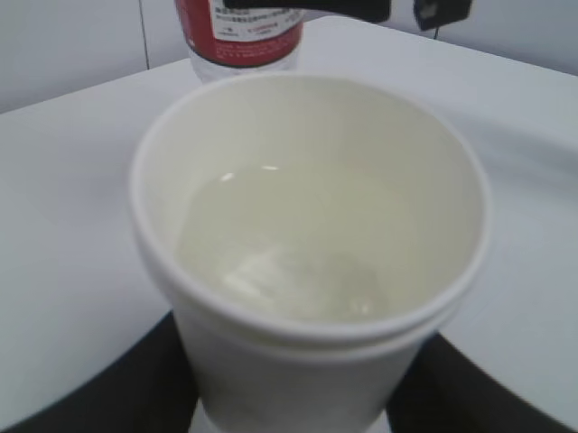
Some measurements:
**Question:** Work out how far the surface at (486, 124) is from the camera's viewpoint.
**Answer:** Roughly 45.0 cm.

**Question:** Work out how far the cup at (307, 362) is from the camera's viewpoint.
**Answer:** Roughly 6.8 cm.

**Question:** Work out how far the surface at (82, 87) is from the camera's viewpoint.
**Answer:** Roughly 46.8 cm.

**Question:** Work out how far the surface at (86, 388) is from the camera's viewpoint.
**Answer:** Roughly 7.5 cm.

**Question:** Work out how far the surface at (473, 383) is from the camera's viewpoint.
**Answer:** Roughly 8.1 cm.

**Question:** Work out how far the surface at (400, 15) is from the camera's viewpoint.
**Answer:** Roughly 76.5 cm.

